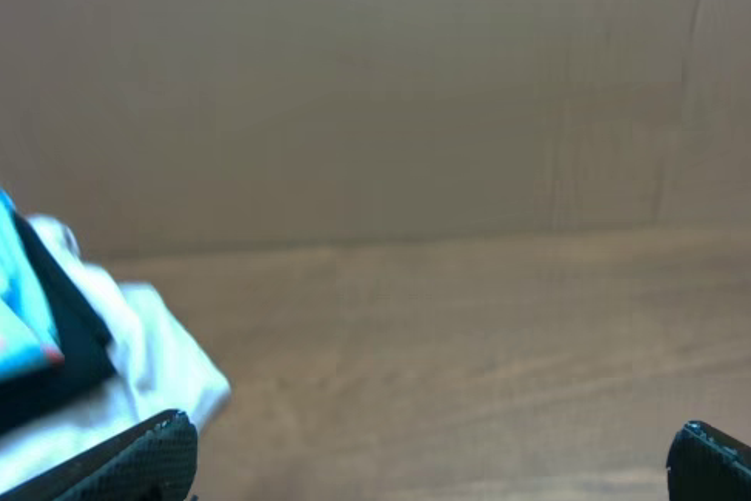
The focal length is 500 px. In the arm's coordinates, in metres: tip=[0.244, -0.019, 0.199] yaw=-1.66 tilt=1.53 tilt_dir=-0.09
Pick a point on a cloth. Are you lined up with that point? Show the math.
Cloth: at (168, 378)
Going straight down, the gripper lands: below the image
Error right in the image ≈ -0.201 m
Error up in the image ≈ 0.219 m
Image right, in the arm's axes = (cos(yaw), sin(yaw)) = (cos(-1.66), sin(-1.66)) = (-0.089, -0.996)
Image up, in the arm's axes = (-sin(yaw), cos(yaw)) = (0.996, -0.089)
Move = error right × image right + error up × image up = -0.201 × (-0.089, -0.996) + 0.219 × (0.996, -0.089) = (0.236, 0.181) m
Target = tip + move = (0.244, -0.019) + (0.236, 0.181) = (0.480, 0.162) m
Distance to move = √(0.236² + 0.181²) = 0.297 m
Lined up (within 0.02 m)? 0.297 ≥ 0.02, so no
